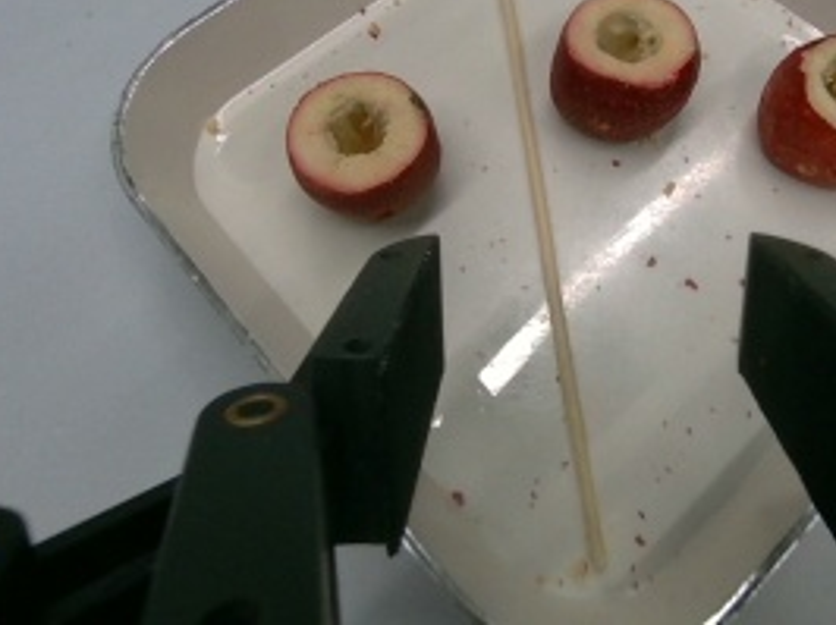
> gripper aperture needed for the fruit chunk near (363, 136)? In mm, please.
28 millimeters
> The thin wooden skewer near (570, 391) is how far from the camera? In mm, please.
128 millimeters
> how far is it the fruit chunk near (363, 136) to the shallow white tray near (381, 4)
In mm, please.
47 millimeters
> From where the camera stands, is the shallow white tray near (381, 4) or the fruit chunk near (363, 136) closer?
The fruit chunk
